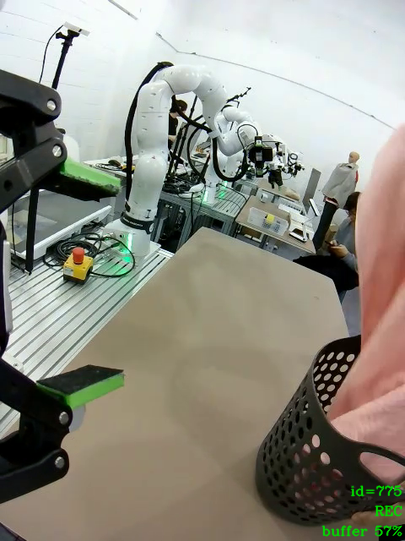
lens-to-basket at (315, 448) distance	11 in
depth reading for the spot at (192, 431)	17 in
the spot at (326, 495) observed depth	10 in
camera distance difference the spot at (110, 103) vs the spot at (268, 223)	31 in
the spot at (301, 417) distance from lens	12 in
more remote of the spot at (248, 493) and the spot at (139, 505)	the spot at (248, 493)
